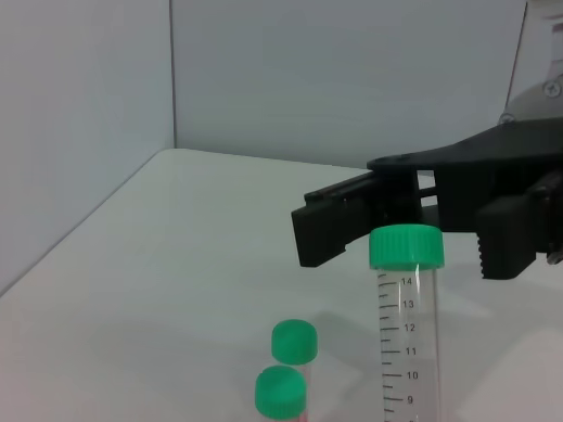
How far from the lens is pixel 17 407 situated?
403mm

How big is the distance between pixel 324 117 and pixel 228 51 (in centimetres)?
13.5

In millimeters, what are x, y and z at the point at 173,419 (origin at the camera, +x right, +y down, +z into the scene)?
(-66, 128, 403)

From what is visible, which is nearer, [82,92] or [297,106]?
[82,92]

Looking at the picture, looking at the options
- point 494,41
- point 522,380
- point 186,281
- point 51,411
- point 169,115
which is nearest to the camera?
point 51,411

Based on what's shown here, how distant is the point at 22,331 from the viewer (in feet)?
1.535

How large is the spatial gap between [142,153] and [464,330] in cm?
40.3

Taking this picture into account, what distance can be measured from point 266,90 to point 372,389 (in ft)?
1.412

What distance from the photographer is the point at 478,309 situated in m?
0.533

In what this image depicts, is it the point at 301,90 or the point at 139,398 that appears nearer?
the point at 139,398

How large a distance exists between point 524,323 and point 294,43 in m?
0.394

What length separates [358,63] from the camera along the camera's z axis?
74.2cm

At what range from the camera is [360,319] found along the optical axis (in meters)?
0.511

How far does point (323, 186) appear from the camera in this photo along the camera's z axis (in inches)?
28.74

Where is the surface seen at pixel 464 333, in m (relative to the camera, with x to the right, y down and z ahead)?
(0.137, 0.092, 0.503)

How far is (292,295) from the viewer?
533 mm

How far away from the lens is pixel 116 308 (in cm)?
49.9

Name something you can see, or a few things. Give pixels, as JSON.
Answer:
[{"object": "test tube", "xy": [406, 337]}]
